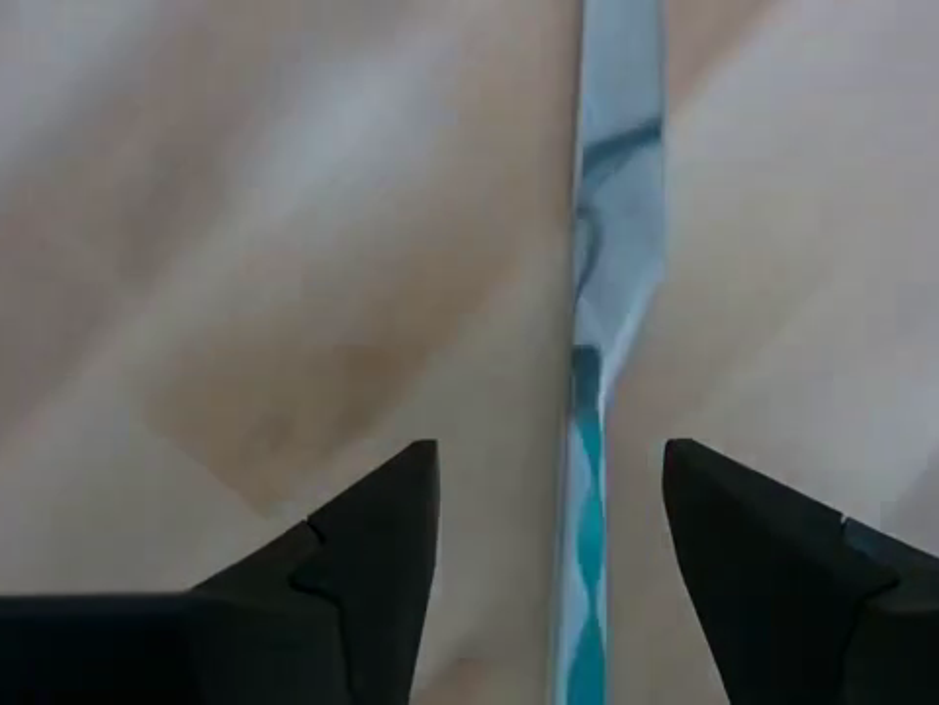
Prompt: How far does the teal-handled knife at 613,335 sit to either side of the jaws? (in mm)
Response: Right by 13 millimeters

Prompt: How much approach distance remains between the fingertips and the teal-handled knife at 613,335?
(a) 21 millimeters
(b) 40 millimeters
(c) 79 millimeters
(d) 154 millimeters
Response: (a) 21 millimeters

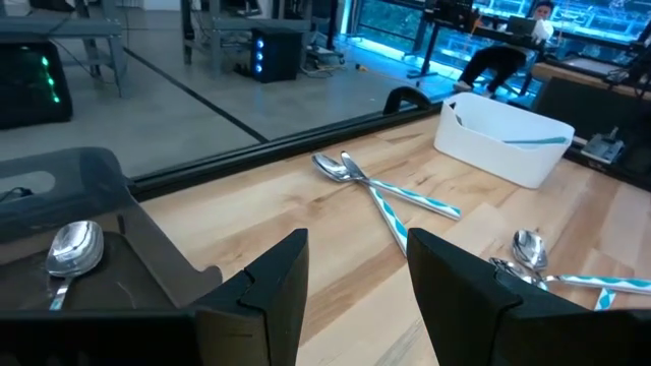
Prompt: How far does the spoon sit to either side of the jaws?
(a) left by 209 millimeters
(b) right by 209 millimeters
Response: (a) left by 209 millimeters

Prompt: How much approach distance remains between the fingertips and the spoon?
(a) 76 millimeters
(b) 45 millimeters
(c) 126 millimeters
(d) 27 millimeters
Response: (c) 126 millimeters

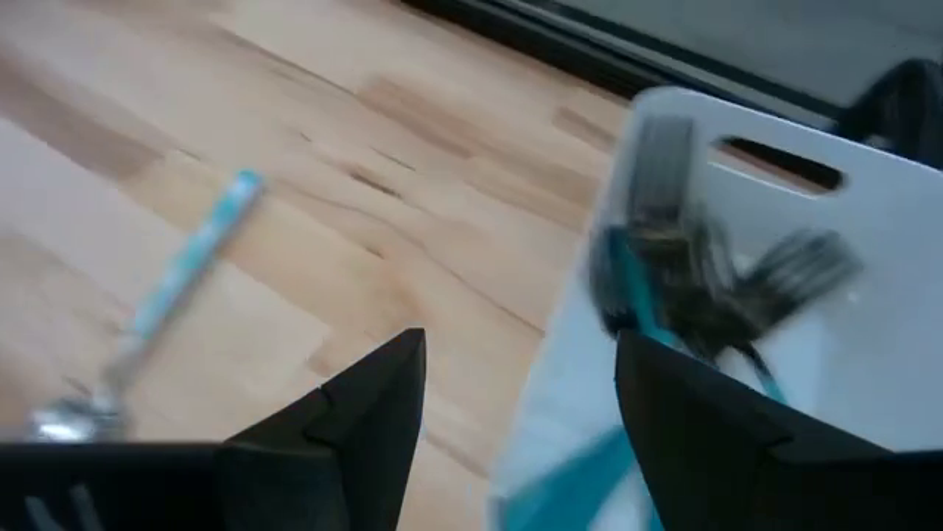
Prompt: How far does the white tray at 871,280 sit to either side of the jaws?
(a) right by 159 millimeters
(b) left by 159 millimeters
Response: (a) right by 159 millimeters

Prompt: How much approach distance remains between the fingertips and the white tray at 871,280?
(a) 57 millimeters
(b) 95 millimeters
(c) 157 millimeters
Response: (b) 95 millimeters

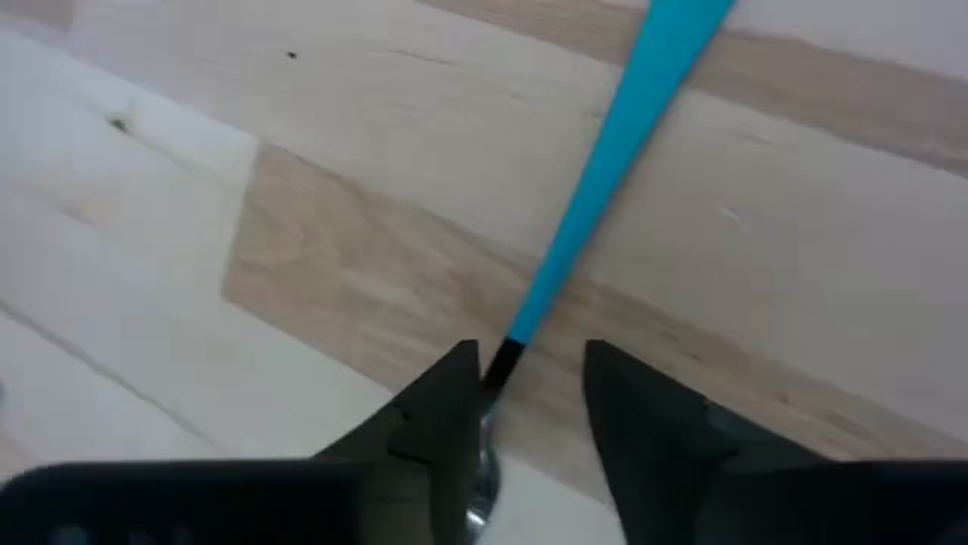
Prompt: How far does the teal-handled silver fork at 607,167 sit to either side of the jaws? (in mm)
Response: Right by 11 millimeters

